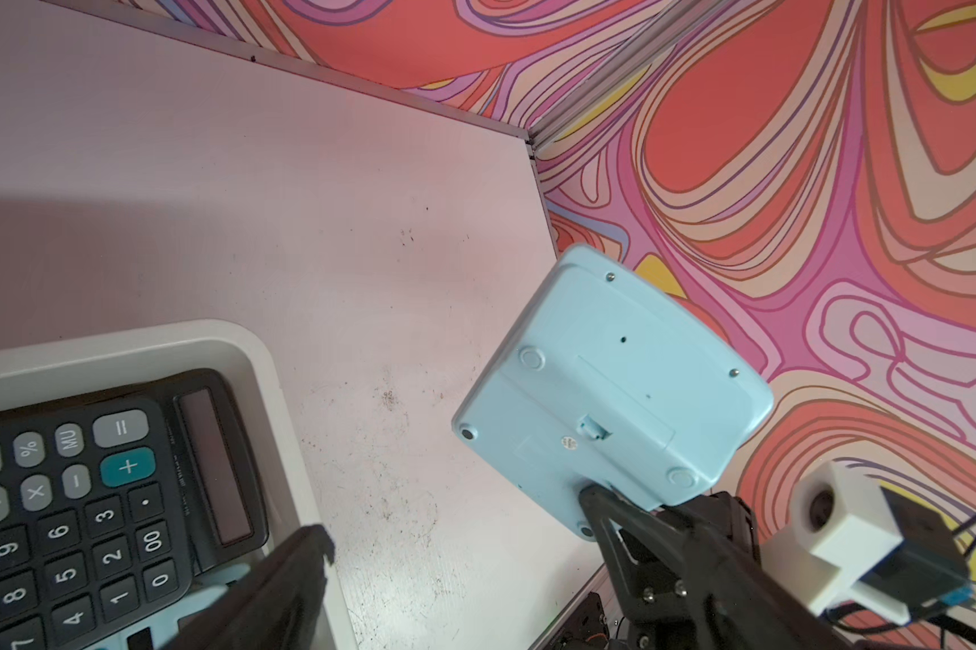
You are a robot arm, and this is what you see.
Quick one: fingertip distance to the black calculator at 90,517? 26.2 cm from the fingertips.
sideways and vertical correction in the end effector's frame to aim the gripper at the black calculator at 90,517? You'd move 23.0 cm to the left and 9.3 cm down.
